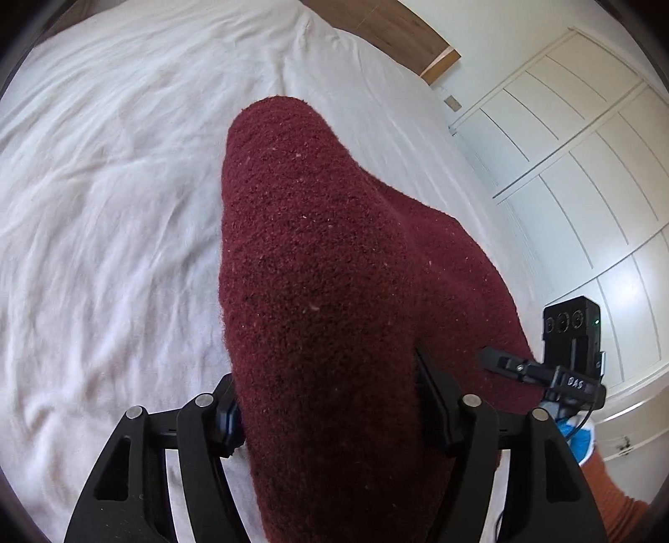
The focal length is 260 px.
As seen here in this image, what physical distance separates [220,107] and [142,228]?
0.556ft

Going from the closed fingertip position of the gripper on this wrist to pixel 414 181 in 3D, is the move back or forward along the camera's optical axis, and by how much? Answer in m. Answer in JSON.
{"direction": "forward", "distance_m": 0.261}

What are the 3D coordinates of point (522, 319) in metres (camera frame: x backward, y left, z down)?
(-0.444, -0.395, 0.079)

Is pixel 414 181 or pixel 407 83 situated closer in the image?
pixel 414 181

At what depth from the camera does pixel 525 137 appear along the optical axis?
47.69 inches

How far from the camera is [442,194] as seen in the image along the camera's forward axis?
0.46 meters

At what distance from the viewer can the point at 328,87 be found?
1.323 ft

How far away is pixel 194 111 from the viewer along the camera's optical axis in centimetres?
17.8

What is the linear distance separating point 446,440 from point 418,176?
1.456 ft

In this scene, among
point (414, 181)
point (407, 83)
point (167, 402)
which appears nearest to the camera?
point (167, 402)

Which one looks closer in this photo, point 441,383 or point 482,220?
point 441,383

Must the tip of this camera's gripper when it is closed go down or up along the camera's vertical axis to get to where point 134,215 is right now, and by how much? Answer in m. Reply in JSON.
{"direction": "up", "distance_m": 0.075}

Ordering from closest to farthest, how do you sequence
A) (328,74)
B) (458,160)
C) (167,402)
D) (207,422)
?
(207,422) → (167,402) → (328,74) → (458,160)

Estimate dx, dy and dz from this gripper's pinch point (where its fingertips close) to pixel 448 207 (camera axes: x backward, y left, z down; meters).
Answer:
(-0.307, -0.209, -0.176)

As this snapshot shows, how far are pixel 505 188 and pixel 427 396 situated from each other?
1.86m

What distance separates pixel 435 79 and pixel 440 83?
0.12 m

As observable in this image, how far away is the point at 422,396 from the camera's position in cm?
8.3

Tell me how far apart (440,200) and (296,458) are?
46.9 centimetres

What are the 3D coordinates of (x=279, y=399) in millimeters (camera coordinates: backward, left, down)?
(-68, 17, 34)

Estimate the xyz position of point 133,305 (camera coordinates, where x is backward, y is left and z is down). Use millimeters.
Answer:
(-99, 102, 11)

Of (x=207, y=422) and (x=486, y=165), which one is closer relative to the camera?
(x=207, y=422)

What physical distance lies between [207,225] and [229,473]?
0.14 metres

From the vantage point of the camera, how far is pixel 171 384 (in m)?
0.10

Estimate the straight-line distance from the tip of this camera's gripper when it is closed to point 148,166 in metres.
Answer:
0.18

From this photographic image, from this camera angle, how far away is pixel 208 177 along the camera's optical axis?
0.525ft

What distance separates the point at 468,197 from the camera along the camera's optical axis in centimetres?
58.5

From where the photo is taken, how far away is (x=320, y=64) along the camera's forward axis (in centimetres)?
47.5
